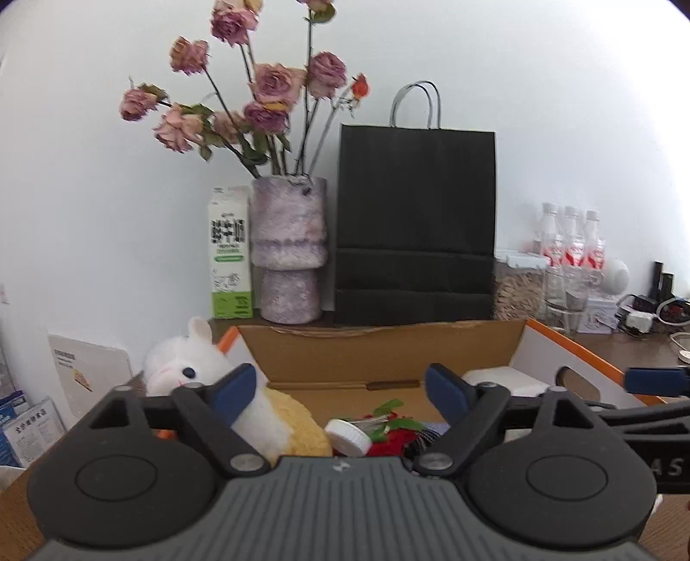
How far away from the viewer does point (548, 125) sit?
Options: 0.287 metres | 0.161 metres | 0.510 metres
-> 0.510 metres
Estimate the distance from the camera to point (249, 339).
Options: 0.518 metres | 0.315 metres
-> 0.315 metres
Point (468, 200) or point (162, 64), which one's closer?
Options: point (468, 200) | point (162, 64)
-> point (468, 200)
Along the viewing direction, how far away is point (475, 241)?
Options: 0.471 metres | 0.221 metres
-> 0.471 metres
Check whether the distance from the camera to point (378, 255) exceeds 0.3 metres.
Options: No | Yes
-> Yes
